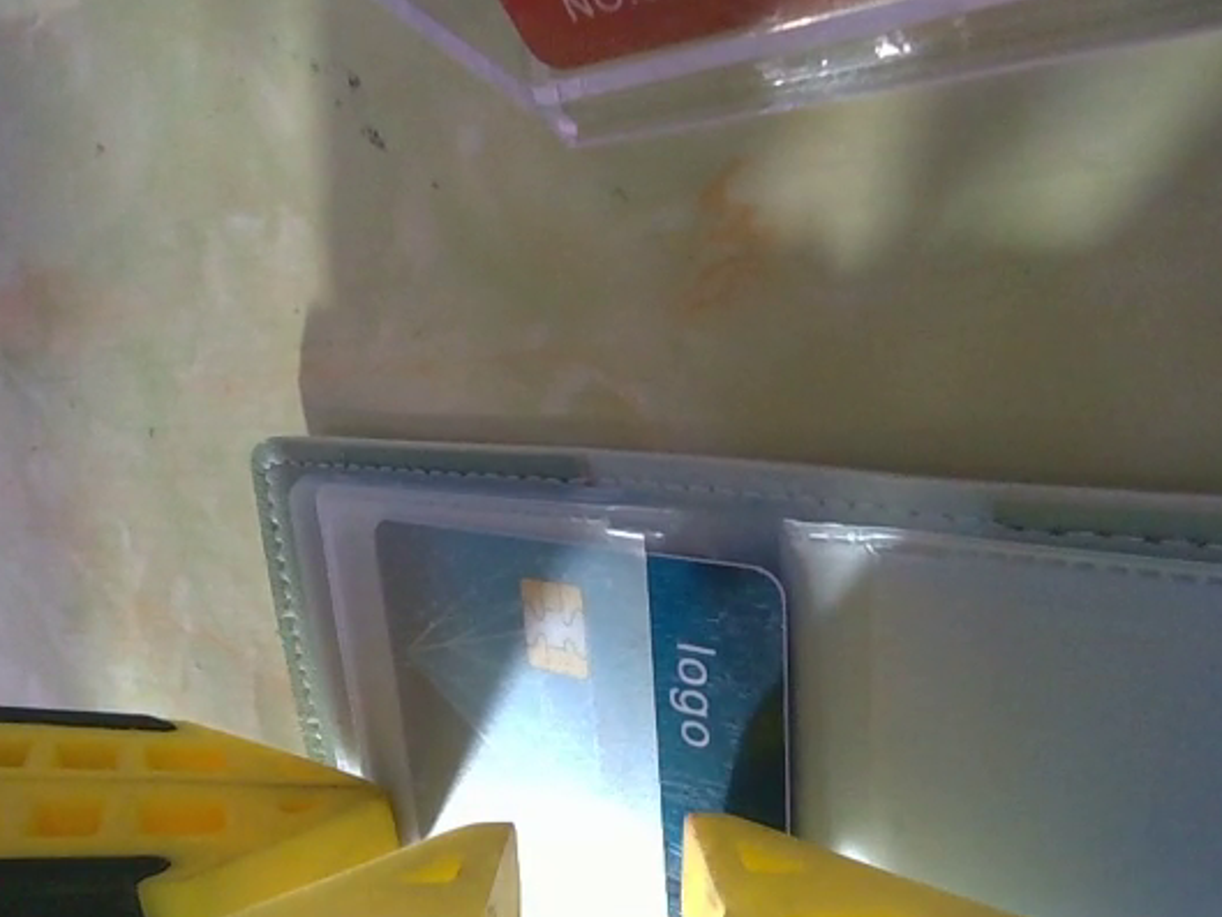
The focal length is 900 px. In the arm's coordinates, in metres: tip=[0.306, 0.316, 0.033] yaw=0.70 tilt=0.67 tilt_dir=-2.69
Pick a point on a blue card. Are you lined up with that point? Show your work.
Blue card: pixel (728, 671)
Spot straight below the gripper: (652, 816)
Offset right in the picture ≈ 0.009 m
Offset up in the picture ≈ 0.020 m
Picture right, in the arm's axes = (cos(yaw), sin(yaw)) = (cos(0.70), sin(0.70)) = (0.765, 0.644)
Picture up, in the arm's axes = (-sin(yaw), cos(yaw)) = (-0.644, 0.765)
Move = offset right · picture right + offset up · picture up = 0.009 · (0.765, 0.644) + 0.020 · (-0.644, 0.765) = (-0.006, 0.021) m
New position = tip + move = (0.306, 0.316) + (-0.006, 0.021) = (0.300, 0.337) m
Distance to move = √((-0.006)² + 0.021²) = 0.022 m
Lined up (within 0.02 m)? 0.022 ≥ 0.02, so no
